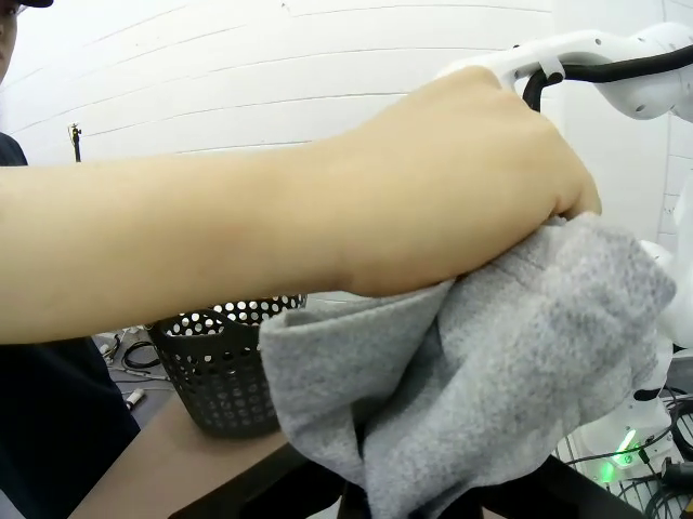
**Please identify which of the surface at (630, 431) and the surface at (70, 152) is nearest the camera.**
surface at (630, 431)

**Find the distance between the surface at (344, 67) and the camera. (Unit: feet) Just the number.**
5.0

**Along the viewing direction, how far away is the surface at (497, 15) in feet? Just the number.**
4.4

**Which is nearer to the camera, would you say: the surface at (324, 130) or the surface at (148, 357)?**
surface at (324, 130)

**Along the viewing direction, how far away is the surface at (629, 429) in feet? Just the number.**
1.7

